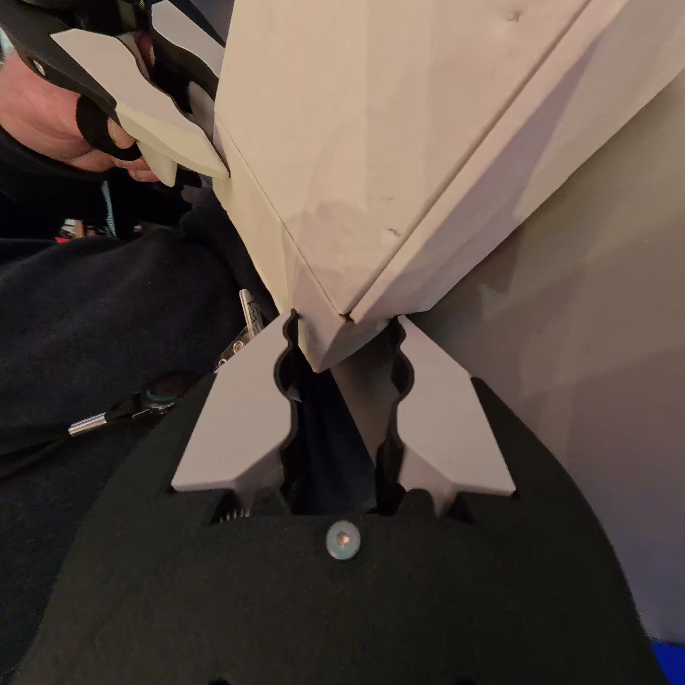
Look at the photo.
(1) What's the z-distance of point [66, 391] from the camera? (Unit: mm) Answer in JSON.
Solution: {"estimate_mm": 168}
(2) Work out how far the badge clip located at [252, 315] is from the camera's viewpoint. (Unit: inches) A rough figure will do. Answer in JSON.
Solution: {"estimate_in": 7}
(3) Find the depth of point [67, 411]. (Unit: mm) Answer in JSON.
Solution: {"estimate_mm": 163}
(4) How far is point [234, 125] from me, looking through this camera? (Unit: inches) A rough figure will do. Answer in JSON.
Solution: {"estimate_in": 6}
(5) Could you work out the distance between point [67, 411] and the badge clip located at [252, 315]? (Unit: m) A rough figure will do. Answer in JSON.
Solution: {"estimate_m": 0.12}
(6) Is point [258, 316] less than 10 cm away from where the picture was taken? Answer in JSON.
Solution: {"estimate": false}
